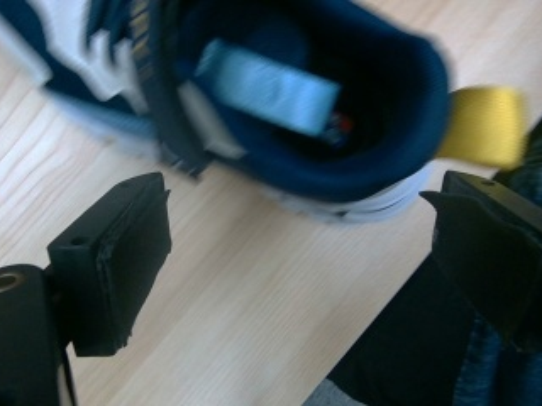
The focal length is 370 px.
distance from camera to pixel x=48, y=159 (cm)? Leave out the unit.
19.9
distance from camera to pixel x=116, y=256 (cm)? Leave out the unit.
7.3
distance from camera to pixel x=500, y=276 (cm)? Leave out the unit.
7.8
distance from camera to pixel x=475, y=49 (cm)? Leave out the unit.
20.6
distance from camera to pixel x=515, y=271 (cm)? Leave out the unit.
7.3
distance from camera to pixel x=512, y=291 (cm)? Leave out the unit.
7.4
